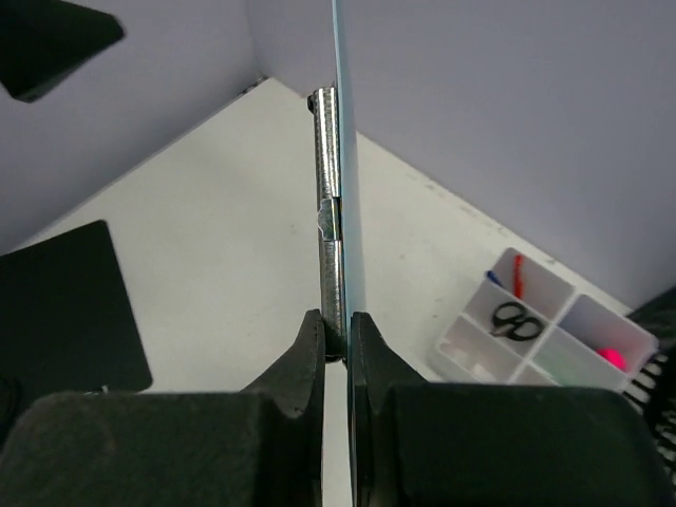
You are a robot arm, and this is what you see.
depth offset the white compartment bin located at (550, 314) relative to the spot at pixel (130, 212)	-17.8 centimetres
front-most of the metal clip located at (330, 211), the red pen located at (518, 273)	the metal clip
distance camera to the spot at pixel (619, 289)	60.9 centimetres
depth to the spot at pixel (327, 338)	12.8 centimetres
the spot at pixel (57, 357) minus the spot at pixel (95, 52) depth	32.6 centimetres
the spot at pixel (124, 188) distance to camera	71.6 centimetres
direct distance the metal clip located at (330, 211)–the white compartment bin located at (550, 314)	47.1 centimetres
